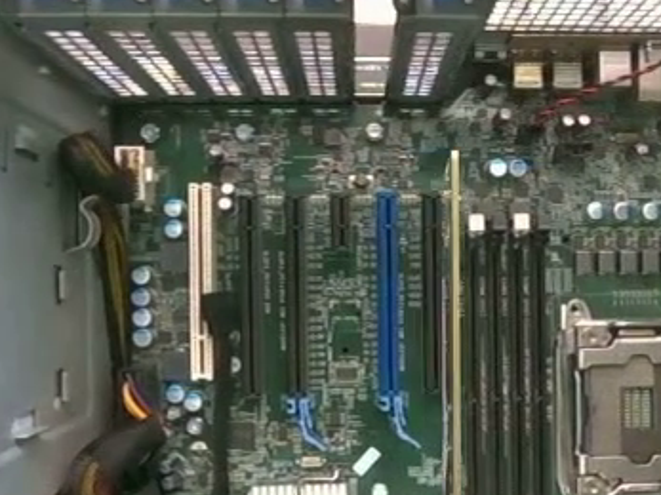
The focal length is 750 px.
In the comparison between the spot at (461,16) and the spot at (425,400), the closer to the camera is the spot at (461,16).
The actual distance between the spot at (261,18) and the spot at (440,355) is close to 0.169 m.
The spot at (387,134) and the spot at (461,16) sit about 0.112 m from each other.
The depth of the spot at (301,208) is 0.339 m.
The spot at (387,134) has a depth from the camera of 0.349 m.
